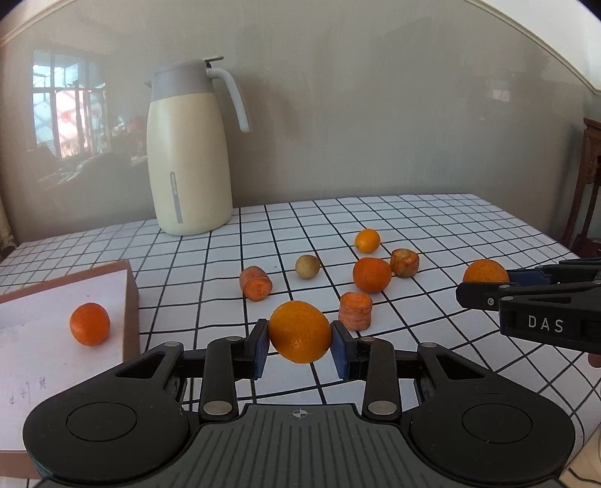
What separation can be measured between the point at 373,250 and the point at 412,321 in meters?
0.129

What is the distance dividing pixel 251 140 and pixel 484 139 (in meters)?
0.586

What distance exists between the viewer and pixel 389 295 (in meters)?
0.280

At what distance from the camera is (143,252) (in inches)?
14.57

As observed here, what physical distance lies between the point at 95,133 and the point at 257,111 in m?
0.332

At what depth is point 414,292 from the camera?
0.284m

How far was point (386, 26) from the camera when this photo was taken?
1.349 feet

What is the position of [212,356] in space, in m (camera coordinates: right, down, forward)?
(-0.029, 0.032, 0.087)

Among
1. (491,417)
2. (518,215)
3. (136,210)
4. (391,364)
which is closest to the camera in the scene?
(491,417)

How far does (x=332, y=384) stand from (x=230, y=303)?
13.5 centimetres

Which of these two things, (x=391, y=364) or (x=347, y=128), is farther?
(x=347, y=128)

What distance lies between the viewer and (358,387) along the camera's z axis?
18.7 centimetres

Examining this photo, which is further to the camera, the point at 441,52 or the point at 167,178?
the point at 441,52

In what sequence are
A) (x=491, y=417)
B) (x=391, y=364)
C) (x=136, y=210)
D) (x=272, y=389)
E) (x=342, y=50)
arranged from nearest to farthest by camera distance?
(x=491, y=417)
(x=391, y=364)
(x=272, y=389)
(x=342, y=50)
(x=136, y=210)

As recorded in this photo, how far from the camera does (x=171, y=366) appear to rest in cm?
7.8

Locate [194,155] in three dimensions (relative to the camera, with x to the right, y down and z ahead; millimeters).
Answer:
(-150, -148, 362)

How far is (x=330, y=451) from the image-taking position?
4.7 centimetres

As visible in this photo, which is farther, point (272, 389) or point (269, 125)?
point (269, 125)

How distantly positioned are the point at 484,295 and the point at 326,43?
0.517 m

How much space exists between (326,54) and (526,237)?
1.676 ft

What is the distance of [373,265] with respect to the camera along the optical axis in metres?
0.272

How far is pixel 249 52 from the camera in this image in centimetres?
40.7

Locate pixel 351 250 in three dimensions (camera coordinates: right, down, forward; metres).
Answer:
(0.067, -0.013, 0.367)
